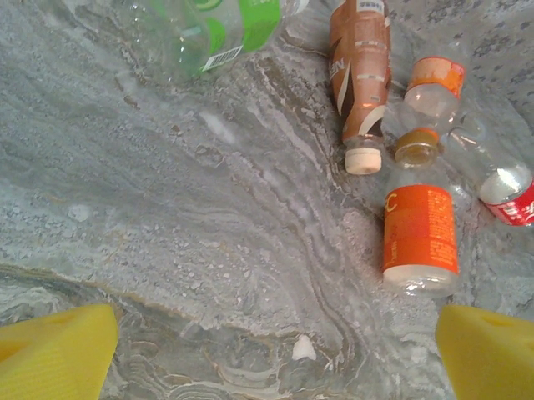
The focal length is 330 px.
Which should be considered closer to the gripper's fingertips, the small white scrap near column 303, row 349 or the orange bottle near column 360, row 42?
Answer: The small white scrap
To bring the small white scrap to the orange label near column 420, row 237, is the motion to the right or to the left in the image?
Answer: Right
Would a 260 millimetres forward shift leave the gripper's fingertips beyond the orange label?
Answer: Yep
